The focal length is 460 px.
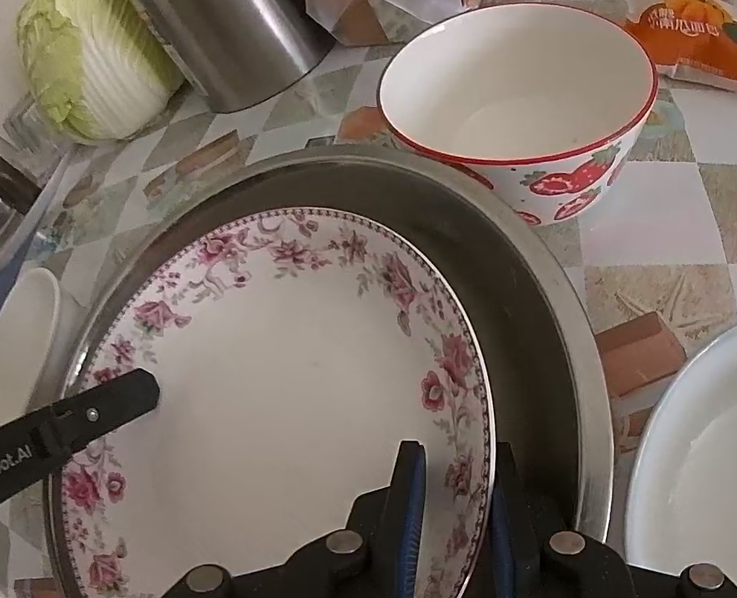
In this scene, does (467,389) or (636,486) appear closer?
(636,486)

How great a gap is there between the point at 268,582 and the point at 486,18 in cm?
23.4

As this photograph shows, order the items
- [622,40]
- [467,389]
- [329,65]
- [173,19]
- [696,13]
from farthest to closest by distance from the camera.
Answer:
[329,65] → [173,19] → [696,13] → [622,40] → [467,389]

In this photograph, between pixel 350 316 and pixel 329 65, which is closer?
pixel 350 316

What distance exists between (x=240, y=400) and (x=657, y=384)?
0.533ft

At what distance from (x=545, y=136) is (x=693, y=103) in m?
0.100

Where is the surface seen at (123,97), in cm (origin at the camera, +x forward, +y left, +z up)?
(33.9, 22.6, 18.0)

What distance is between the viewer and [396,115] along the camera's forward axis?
0.577 feet

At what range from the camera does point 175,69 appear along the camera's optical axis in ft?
1.223

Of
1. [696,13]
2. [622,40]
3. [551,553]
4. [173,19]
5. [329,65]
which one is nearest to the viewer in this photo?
[551,553]

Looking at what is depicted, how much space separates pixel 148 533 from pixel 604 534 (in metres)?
0.171

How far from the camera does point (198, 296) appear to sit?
0.636 ft

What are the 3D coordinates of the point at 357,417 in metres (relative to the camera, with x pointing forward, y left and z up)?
(0.150, 0.004, -0.039)

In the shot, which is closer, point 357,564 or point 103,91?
point 357,564

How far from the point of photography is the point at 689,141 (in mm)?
184

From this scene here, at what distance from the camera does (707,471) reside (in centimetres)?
10.6

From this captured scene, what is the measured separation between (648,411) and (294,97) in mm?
305

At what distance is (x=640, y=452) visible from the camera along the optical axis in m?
0.093

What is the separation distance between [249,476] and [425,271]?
0.101 metres

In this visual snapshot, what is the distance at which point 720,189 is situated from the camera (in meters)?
0.166

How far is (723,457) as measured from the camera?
105mm

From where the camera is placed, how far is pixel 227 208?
0.194 metres

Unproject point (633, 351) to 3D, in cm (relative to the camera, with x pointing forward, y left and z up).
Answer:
(15.4, -10.1, -1.9)
